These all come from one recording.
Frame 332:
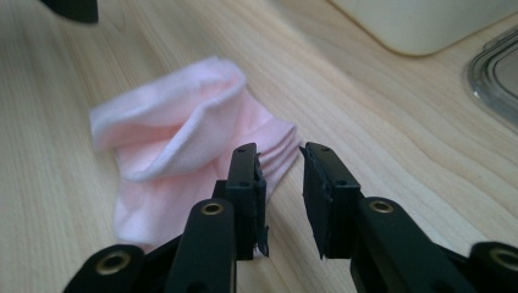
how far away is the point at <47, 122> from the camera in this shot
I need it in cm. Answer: 16.3 centimetres
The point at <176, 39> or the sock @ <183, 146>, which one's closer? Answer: the sock @ <183, 146>
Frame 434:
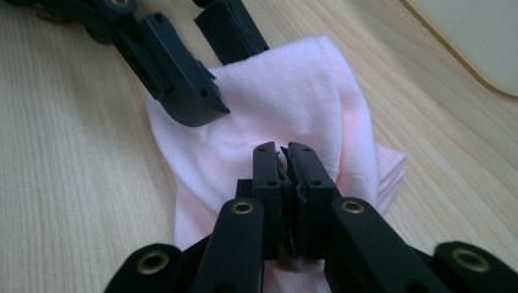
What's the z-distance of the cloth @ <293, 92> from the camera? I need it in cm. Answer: 9.2 centimetres
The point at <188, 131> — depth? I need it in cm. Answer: 10.2 centimetres
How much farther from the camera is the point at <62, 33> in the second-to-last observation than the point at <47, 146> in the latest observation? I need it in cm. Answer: 8.9 centimetres
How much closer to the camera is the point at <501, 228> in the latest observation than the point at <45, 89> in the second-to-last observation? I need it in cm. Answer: 6.0 centimetres
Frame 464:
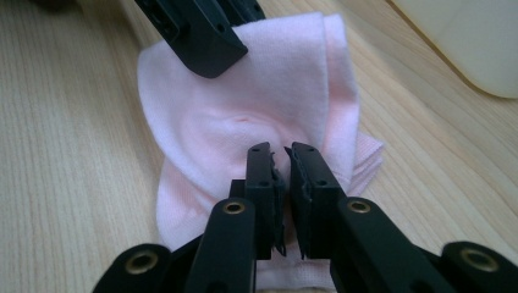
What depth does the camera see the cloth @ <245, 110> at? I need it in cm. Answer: 9.5 centimetres
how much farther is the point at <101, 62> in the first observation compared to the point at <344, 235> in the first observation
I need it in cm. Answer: 11.5 centimetres
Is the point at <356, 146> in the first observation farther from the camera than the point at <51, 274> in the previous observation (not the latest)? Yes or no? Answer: yes
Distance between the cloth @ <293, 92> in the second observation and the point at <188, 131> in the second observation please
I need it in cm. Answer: 4.3 centimetres
